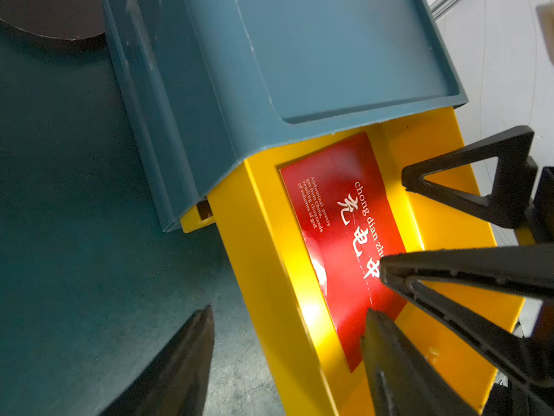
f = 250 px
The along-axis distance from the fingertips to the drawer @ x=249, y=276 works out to 24mm.
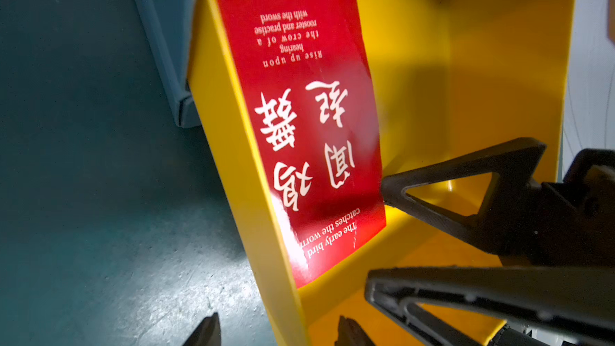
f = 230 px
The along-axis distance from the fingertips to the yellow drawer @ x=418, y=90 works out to 113mm.
